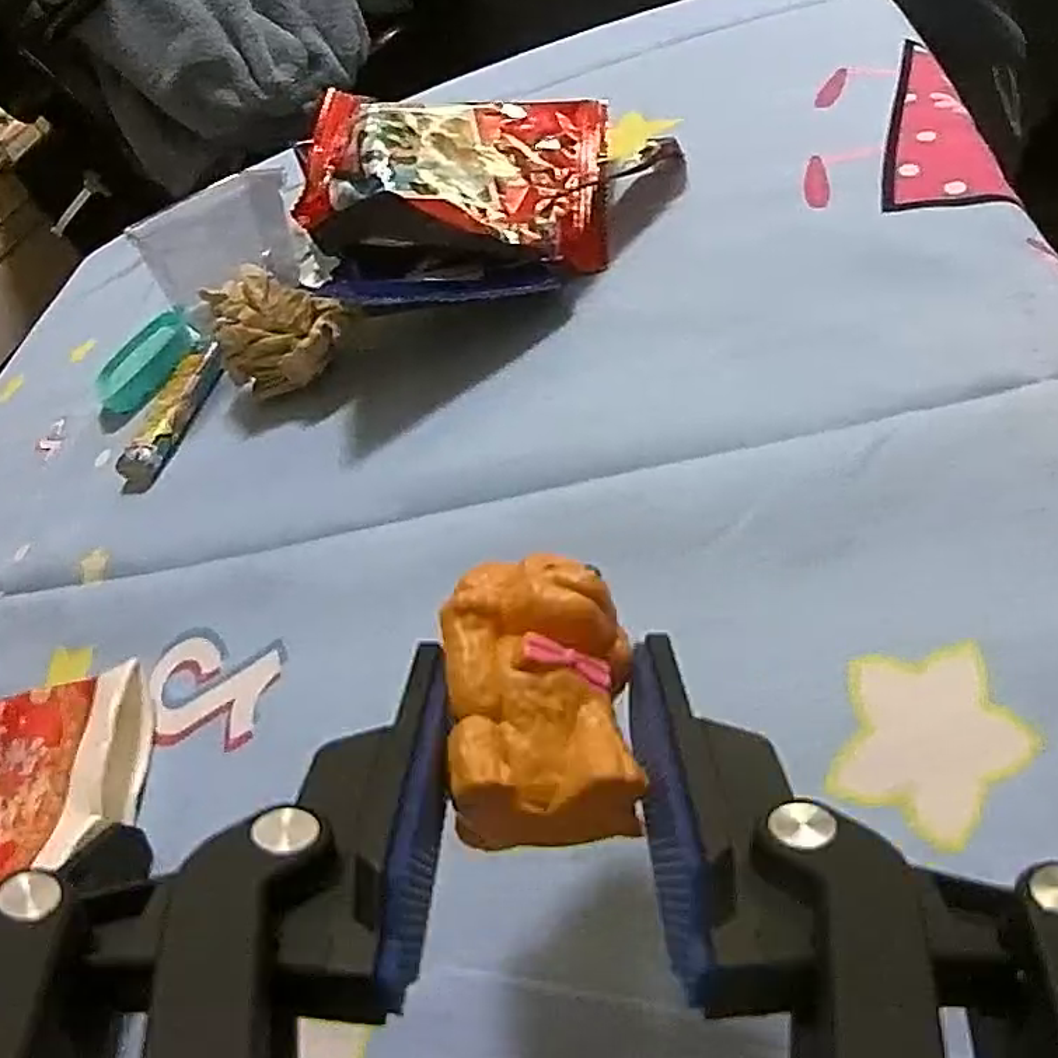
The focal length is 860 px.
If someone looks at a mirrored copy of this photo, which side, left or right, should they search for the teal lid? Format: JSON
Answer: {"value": "right"}
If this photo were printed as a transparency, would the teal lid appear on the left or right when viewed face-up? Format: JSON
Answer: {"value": "left"}
